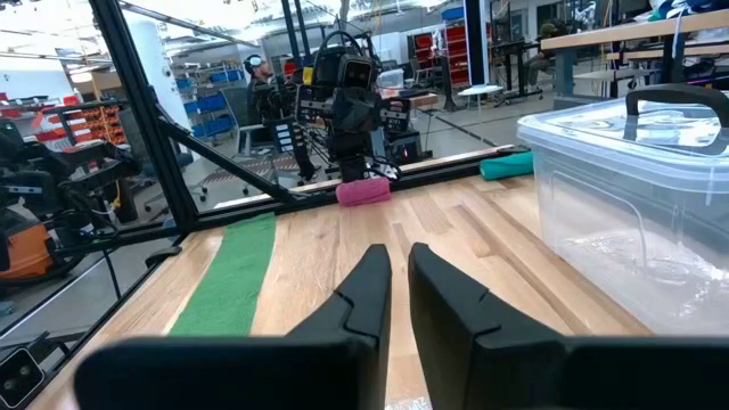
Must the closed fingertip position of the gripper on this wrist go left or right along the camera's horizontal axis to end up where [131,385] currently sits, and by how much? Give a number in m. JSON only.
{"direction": "left", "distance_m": 0.032}

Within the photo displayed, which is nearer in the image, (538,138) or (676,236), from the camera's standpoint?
(676,236)

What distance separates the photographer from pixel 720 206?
229 mm

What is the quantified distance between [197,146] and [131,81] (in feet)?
0.515

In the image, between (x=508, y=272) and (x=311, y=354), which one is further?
(x=508, y=272)

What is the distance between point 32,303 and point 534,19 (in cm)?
576.0

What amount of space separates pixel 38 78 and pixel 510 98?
5742 millimetres

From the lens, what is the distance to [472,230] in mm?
536

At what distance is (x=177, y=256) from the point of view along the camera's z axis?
25.68 inches

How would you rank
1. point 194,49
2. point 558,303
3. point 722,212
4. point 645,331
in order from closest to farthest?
point 722,212 → point 645,331 → point 558,303 → point 194,49

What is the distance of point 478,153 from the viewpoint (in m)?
0.857

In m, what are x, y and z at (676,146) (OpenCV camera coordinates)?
(0.235, -0.043, 0.273)

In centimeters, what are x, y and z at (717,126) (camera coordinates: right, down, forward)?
(28.9, -6.2, 29.7)

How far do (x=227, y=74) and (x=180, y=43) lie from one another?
63.7 cm

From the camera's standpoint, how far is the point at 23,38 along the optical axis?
400.1 cm

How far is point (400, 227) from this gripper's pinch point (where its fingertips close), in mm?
486

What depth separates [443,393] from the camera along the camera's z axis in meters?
0.078

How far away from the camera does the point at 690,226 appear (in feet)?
0.828

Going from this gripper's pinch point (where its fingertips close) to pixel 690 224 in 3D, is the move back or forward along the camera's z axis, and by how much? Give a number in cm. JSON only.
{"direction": "forward", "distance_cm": 14.3}

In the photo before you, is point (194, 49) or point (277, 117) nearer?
point (277, 117)

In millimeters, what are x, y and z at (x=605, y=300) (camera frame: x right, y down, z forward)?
(231, 92, 348)

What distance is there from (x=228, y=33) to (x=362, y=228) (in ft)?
15.814

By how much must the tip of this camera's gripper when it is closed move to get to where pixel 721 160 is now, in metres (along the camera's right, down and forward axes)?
(0.205, -0.044, 0.110)

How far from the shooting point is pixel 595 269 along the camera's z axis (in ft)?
1.223

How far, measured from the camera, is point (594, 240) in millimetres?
364

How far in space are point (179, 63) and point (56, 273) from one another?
2964 millimetres

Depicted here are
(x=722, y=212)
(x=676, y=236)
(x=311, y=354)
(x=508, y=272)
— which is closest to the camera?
(x=311, y=354)
